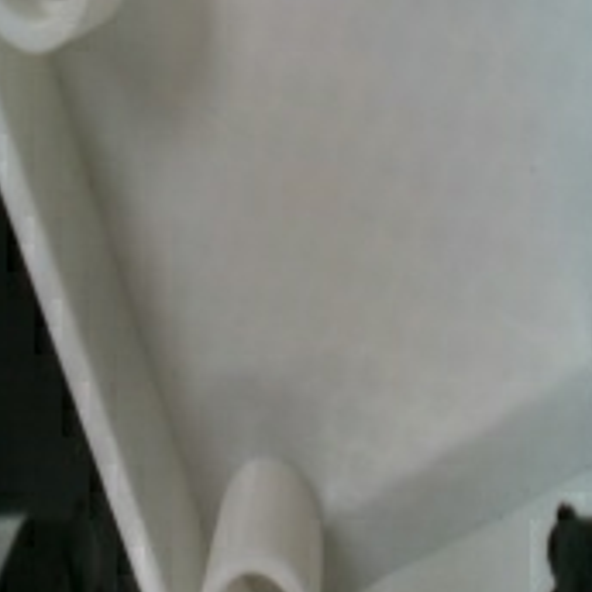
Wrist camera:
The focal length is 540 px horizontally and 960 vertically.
Input: Could you estimate how far the spot at (x=321, y=280) is from the camera? Answer in metres.
Output: 0.152
Input: What is the depth value of the spot at (x=104, y=335)? Answer in metres.
Output: 0.142
Input: Where in the image can you see a round corner post?
Output: (x=256, y=562)
